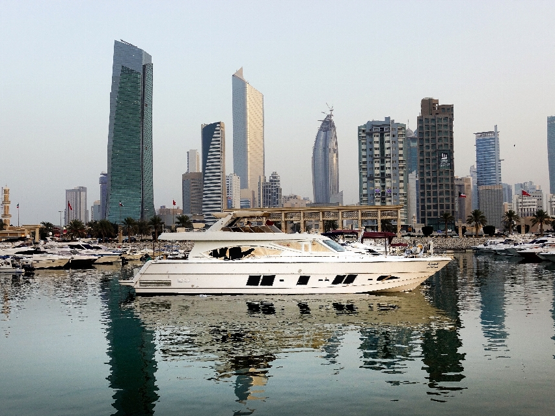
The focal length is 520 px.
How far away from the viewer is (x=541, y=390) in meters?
13.0

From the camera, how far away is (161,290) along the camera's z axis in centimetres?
2987

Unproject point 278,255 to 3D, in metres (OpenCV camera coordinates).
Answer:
(0.07, 2.66, 29.27)

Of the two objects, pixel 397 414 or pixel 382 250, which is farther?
pixel 382 250

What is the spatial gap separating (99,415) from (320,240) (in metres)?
19.1

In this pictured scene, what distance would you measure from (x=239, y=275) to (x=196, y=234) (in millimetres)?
3637

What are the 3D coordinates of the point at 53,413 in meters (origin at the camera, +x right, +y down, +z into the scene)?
(-5.09, 4.69, 11.80)

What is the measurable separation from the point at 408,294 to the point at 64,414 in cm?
2230

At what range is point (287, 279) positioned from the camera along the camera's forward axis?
2863 cm

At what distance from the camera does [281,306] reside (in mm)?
26236

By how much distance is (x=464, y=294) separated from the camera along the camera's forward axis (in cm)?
3252

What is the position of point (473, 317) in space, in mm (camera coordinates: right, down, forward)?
(8875, 4976, 23693)

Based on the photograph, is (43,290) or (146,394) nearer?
(146,394)

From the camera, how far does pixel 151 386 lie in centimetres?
1377

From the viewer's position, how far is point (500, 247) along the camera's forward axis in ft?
260

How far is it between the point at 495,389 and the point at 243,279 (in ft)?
57.1

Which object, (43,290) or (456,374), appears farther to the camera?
(43,290)

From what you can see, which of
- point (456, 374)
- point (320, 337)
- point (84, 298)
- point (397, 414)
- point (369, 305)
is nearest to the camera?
point (397, 414)

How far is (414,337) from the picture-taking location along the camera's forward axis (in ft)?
63.6

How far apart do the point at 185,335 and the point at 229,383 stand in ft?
22.3

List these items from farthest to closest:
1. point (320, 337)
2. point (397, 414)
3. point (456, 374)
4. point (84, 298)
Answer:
point (84, 298) → point (320, 337) → point (456, 374) → point (397, 414)

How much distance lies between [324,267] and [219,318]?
24.6ft

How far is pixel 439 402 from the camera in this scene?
12.2 meters
